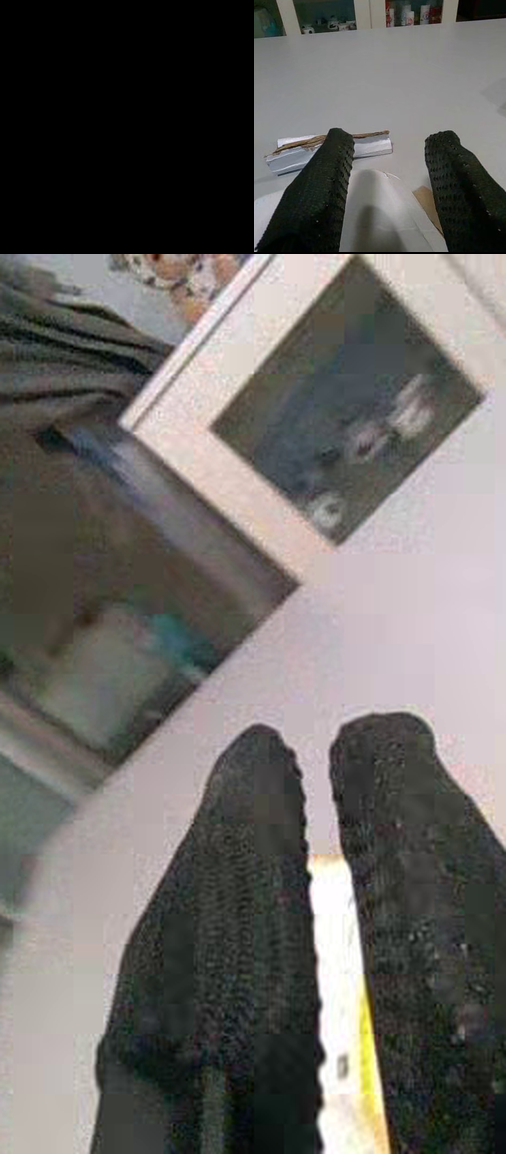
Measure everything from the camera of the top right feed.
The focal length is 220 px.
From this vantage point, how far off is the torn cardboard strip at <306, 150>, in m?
about 0.174 m
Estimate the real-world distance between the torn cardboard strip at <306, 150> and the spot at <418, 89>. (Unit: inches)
about 5.9 in
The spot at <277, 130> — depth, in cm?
about 21.6 cm
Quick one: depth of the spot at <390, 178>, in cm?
about 15.5 cm
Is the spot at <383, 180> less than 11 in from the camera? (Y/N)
Y
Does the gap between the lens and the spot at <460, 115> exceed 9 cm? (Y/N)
Y
